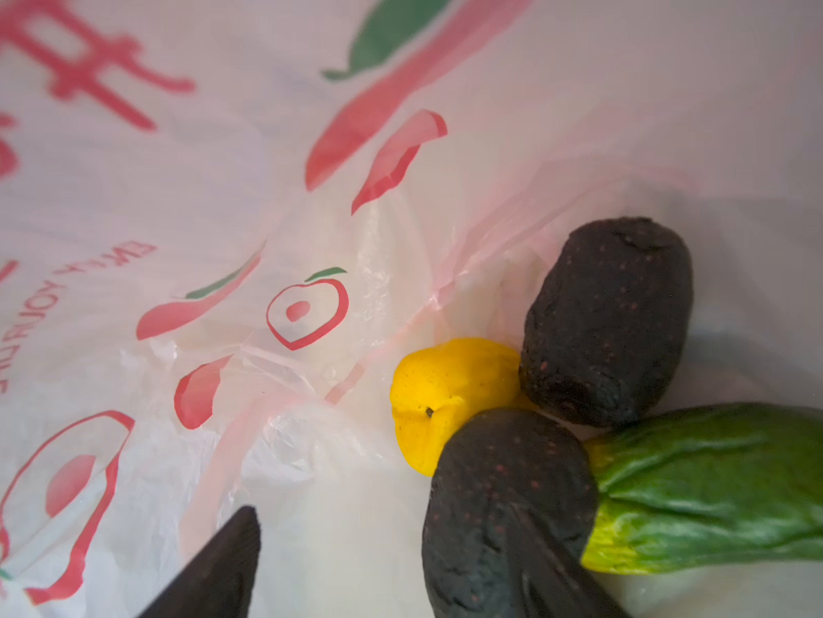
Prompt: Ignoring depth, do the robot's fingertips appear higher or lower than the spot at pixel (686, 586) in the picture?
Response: The robot's fingertips are higher in the picture.

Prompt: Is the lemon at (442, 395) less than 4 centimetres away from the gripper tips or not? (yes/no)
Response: No.

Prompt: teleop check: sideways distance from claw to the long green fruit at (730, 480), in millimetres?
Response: Should be 108 millimetres to the right.

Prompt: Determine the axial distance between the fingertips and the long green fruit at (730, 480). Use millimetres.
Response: It's 14 millimetres.

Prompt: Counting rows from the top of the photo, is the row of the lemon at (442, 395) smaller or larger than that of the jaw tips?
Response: The row number is smaller for the lemon at (442, 395).

